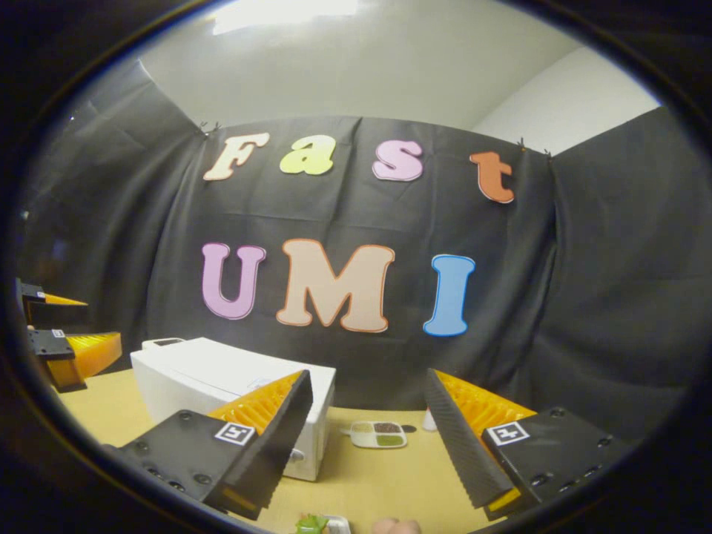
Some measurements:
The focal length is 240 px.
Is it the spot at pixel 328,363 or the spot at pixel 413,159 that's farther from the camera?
the spot at pixel 413,159
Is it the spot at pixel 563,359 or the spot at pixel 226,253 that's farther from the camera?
the spot at pixel 226,253
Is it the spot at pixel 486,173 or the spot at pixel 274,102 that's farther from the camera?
the spot at pixel 274,102
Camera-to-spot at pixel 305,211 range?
32.6 inches
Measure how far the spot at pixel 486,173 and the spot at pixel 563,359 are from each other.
34.6 inches
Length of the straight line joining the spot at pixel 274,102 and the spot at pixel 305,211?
47.3 inches
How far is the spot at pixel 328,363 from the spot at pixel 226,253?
23.1 inches
